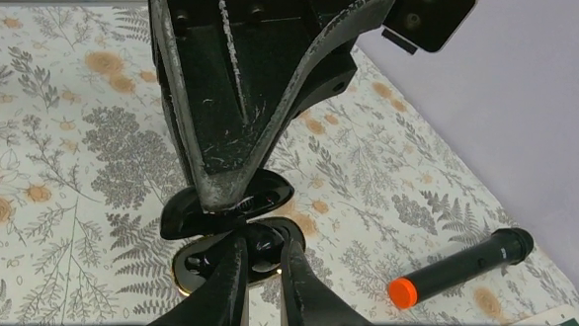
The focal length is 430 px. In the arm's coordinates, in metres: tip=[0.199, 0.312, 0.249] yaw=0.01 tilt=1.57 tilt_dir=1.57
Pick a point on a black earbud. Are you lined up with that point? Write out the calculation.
Black earbud: pixel (263, 234)
Where the gripper would land if lowered vertically: (264, 250)
Gap right in the picture ≈ -0.001 m
Gap up in the picture ≈ 0.004 m
Picture right, in the arm's axes = (cos(yaw), sin(yaw)) = (cos(0.01), sin(0.01)) = (1.000, 0.010)
Picture up, in the arm's axes = (-sin(yaw), cos(yaw)) = (-0.010, 1.000)
Move = gap right × picture right + gap up × picture up = -0.001 × (1.000, 0.010) + 0.004 × (-0.010, 1.000) = (-0.001, 0.004) m
Target = tip + move = (0.199, 0.312) + (-0.001, 0.004) = (0.198, 0.316) m
Length of the move = √((-0.001)² + 0.004²) = 0.004 m
Lined up (within 0.02 m)? 0.004 < 0.02, so yes
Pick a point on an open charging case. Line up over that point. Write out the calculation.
Open charging case: pixel (227, 209)
Where the gripper would land if lowered vertically: (264, 250)
Gap right in the picture ≈ -0.015 m
Gap up in the picture ≈ 0.011 m
Picture right, in the arm's axes = (cos(yaw), sin(yaw)) = (cos(0.01), sin(0.01)) = (1.000, 0.010)
Picture up, in the arm's axes = (-sin(yaw), cos(yaw)) = (-0.010, 1.000)
Move = gap right × picture right + gap up × picture up = -0.015 × (1.000, 0.010) + 0.011 × (-0.010, 1.000) = (-0.015, 0.011) m
Target = tip + move = (0.199, 0.312) + (-0.015, 0.011) = (0.184, 0.323) m
Length of the move = √((-0.015)² + 0.011²) = 0.019 m
Lined up before the move (within 0.02 m)? 0.019 < 0.02, so yes
